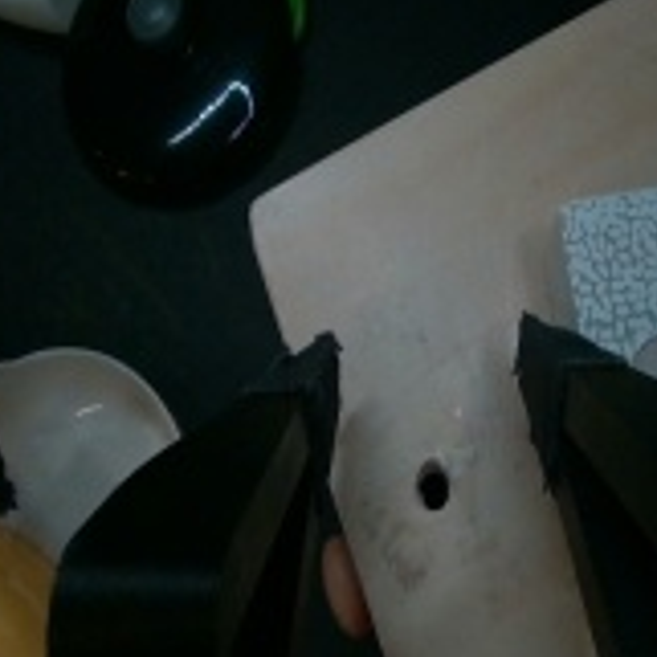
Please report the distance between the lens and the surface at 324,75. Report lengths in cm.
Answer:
30.3 cm
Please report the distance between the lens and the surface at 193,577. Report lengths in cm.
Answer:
7.5 cm
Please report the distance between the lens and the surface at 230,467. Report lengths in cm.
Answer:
9.3 cm
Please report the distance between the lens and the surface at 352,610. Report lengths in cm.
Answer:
18.7 cm
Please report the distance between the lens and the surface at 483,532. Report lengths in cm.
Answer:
14.5 cm
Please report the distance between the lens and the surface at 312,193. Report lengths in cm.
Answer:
17.1 cm
